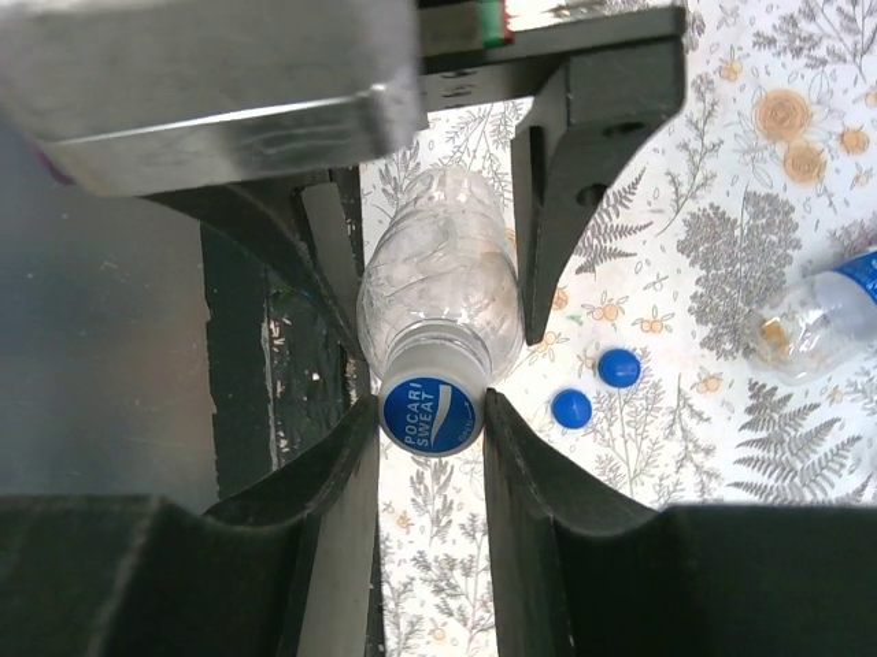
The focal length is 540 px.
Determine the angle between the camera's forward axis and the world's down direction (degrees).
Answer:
8
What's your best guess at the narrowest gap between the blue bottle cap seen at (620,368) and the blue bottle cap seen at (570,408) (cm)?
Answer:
1.8
